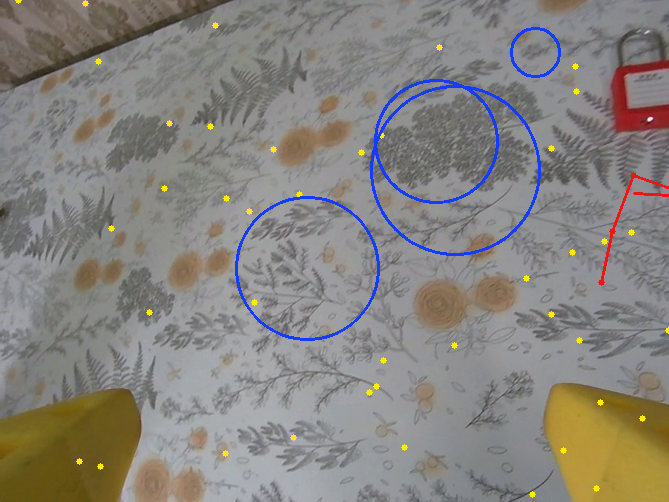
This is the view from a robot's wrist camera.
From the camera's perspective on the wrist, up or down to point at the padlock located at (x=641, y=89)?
Up
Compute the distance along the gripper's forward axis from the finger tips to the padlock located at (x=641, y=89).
24.4 cm
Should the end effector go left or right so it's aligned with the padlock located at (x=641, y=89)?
Right
